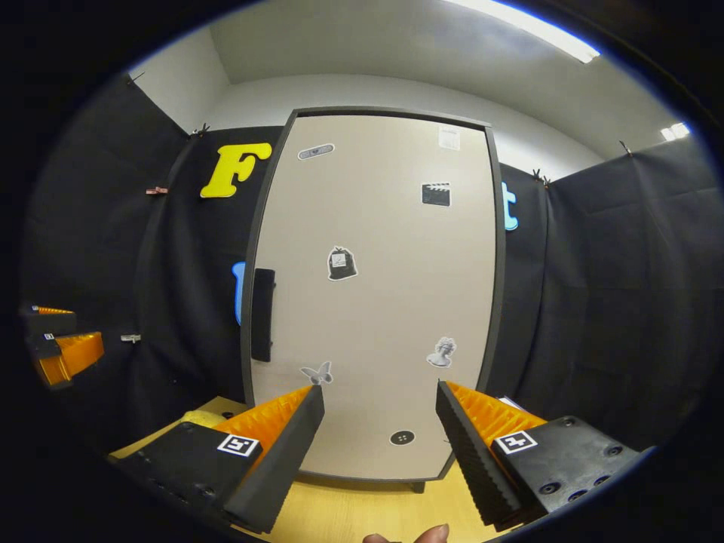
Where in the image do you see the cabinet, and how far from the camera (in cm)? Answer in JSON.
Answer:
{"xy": [374, 294], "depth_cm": 33.2}

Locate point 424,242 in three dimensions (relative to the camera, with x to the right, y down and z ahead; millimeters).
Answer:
(89, -47, 334)

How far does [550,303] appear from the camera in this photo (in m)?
0.961

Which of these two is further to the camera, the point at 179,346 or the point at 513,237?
the point at 513,237

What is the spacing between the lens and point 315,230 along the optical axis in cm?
34.1

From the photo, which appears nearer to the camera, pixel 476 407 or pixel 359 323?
pixel 476 407

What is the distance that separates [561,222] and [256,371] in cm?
146.2

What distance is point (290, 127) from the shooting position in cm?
36.5

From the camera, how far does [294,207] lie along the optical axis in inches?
13.54

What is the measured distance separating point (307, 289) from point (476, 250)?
0.832ft

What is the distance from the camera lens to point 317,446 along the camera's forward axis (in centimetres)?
32.2

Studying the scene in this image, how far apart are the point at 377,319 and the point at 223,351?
2.501ft

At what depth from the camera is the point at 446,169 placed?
13.54 inches

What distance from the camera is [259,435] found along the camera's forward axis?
0.076 meters

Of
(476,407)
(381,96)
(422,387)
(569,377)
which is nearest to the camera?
(476,407)

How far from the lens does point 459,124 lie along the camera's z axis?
1.179ft

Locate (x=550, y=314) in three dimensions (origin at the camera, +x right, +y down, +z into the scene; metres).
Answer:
(0.954, 0.241, 0.938)

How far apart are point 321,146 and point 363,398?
46.5cm
